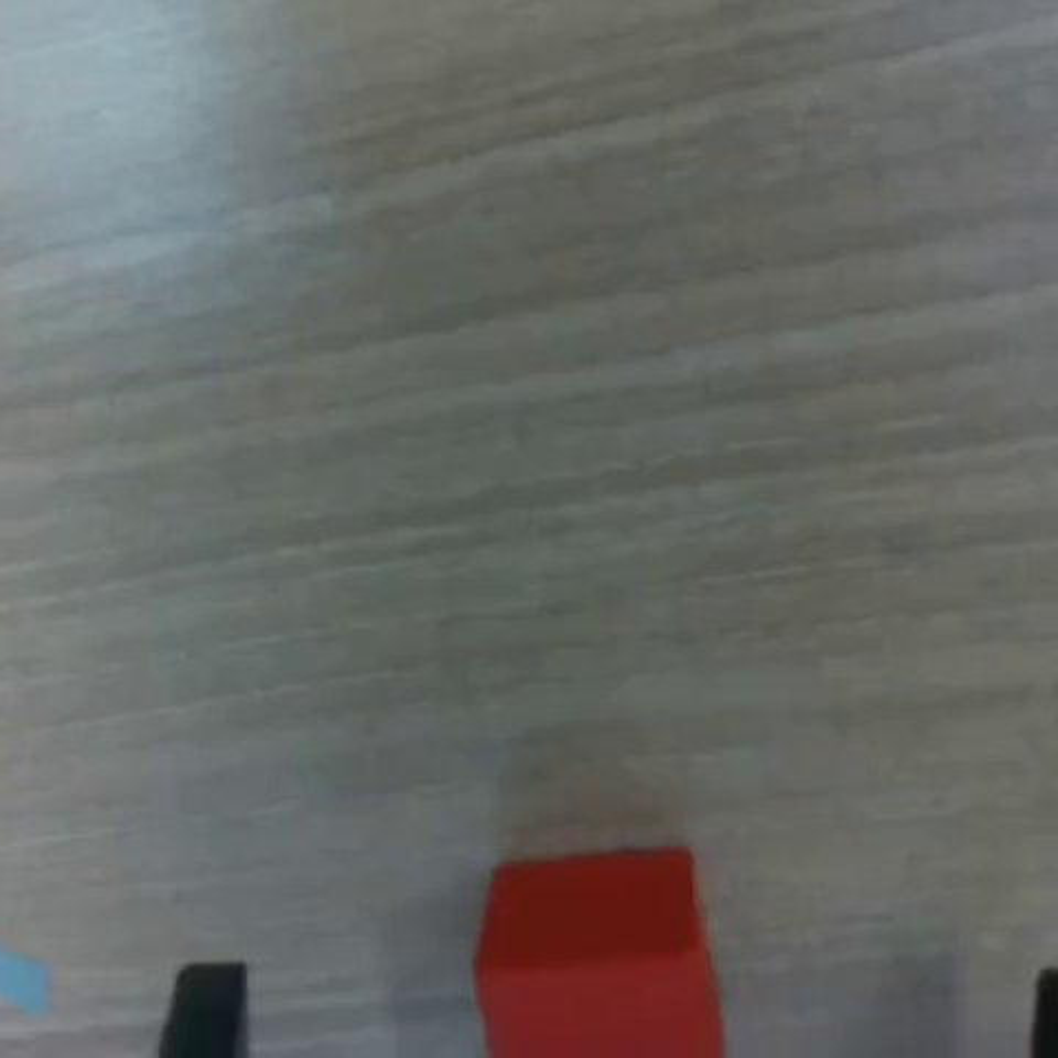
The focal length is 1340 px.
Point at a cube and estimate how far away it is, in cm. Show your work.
Location: (596, 948)
Endpoints: (479, 953), (708, 953)
Size in the image = 708 - 479 = 229 px
Physical size ≈ 2.5 cm
Distance from the camera = focal length × physical size / size in the image = 1340 × 2.5 / 229 = 14.6 cm
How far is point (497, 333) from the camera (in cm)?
16.0
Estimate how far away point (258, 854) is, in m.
0.182
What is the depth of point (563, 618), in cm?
16.6
